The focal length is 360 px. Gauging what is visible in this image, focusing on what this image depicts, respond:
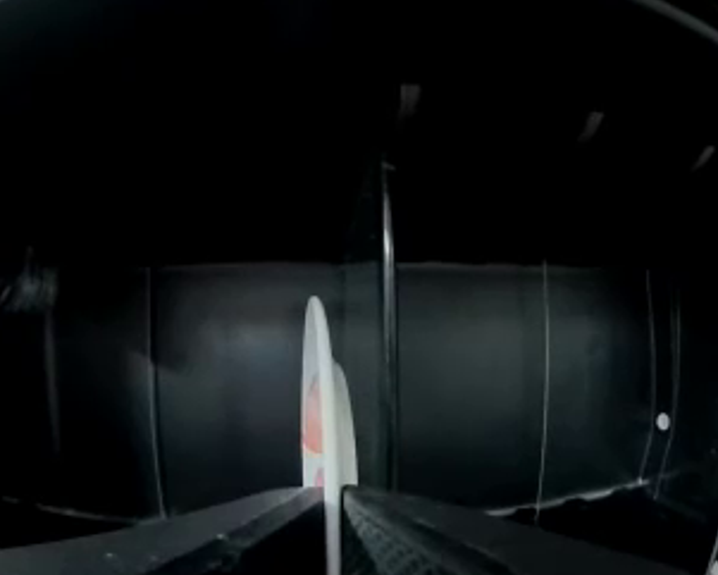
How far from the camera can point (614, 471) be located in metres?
0.36

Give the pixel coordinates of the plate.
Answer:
(318, 409)

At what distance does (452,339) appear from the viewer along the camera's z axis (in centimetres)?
34.7

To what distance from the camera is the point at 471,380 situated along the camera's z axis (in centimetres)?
34.6

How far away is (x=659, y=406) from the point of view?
0.38 meters

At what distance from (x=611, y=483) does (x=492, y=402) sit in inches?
8.57

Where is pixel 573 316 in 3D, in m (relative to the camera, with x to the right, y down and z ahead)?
(0.237, 0.029, 0.369)

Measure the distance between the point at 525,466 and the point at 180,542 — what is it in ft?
1.28

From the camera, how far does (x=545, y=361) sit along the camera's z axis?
1.177ft

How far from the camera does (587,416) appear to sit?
1.193 feet

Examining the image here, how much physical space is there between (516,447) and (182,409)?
0.34 metres

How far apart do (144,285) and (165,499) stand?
0.731 feet

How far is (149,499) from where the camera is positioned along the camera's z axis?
11.82 inches

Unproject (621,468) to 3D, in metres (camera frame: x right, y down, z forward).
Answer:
(0.331, 0.220, 0.367)

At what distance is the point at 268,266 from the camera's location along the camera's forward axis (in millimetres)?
334
